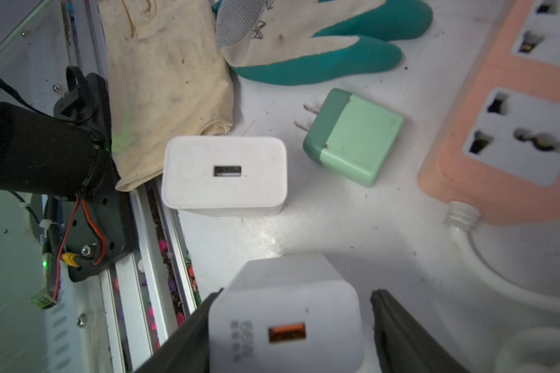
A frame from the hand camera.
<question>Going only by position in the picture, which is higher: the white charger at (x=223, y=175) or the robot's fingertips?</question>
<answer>the white charger at (x=223, y=175)</answer>
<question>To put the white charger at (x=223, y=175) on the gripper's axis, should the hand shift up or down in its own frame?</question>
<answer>up</answer>
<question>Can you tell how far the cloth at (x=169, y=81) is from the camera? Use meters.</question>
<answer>0.196 m</answer>
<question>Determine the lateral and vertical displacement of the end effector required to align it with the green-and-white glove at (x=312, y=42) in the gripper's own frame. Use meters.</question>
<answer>right 0.009 m, then up 0.103 m</answer>
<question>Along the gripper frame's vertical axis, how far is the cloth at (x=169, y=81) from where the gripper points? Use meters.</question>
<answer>up 0.080 m</answer>
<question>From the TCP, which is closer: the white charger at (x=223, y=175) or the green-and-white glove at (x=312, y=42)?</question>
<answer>the white charger</answer>
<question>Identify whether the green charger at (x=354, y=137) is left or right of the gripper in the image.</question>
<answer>right</answer>
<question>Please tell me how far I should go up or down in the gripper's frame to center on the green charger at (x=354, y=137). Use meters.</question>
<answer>up 0.057 m</answer>
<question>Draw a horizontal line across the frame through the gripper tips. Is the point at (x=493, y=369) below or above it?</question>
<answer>below</answer>
